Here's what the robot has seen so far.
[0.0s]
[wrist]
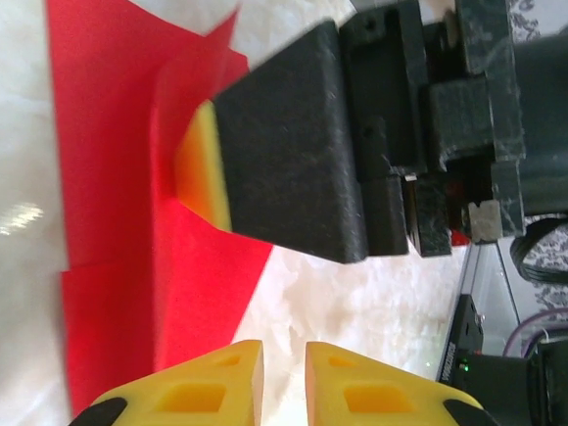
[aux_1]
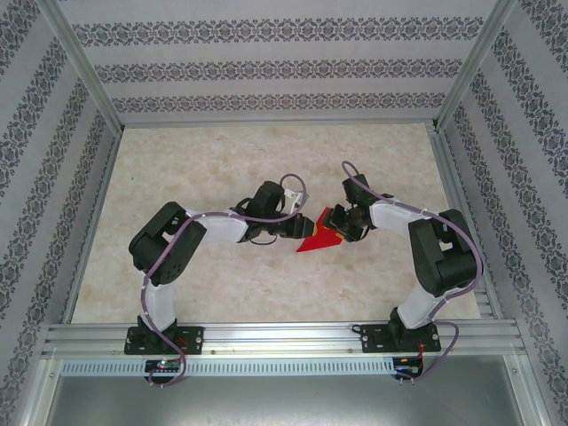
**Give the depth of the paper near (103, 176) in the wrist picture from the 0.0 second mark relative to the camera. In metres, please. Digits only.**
0.130

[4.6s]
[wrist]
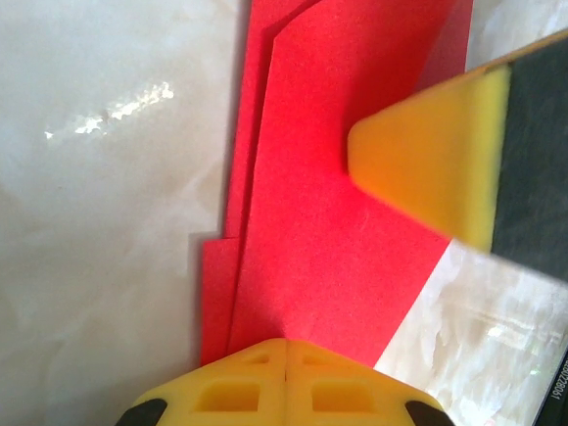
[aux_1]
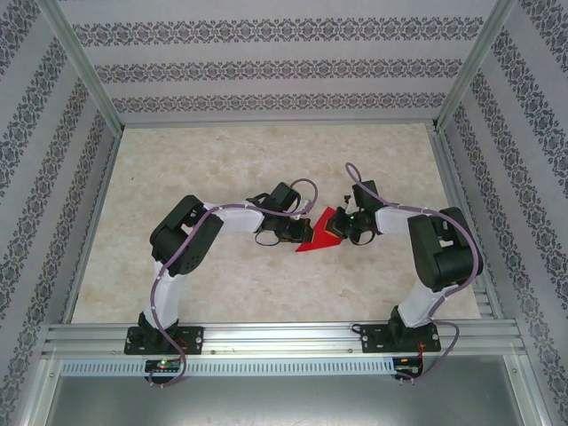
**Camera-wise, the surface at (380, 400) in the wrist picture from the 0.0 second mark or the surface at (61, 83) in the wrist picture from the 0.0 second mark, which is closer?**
surface at (380, 400) in the wrist picture from the 0.0 second mark

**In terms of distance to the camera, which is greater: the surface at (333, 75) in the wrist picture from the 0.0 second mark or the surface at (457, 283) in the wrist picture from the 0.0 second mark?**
surface at (457, 283) in the wrist picture from the 0.0 second mark

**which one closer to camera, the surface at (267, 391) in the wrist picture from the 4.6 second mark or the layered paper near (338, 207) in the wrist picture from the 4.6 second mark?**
surface at (267, 391) in the wrist picture from the 4.6 second mark

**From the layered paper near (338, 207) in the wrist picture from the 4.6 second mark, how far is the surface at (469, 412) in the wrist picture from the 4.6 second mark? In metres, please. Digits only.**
0.156

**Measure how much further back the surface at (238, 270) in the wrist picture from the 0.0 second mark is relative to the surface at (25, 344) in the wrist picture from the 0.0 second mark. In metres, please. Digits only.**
0.067

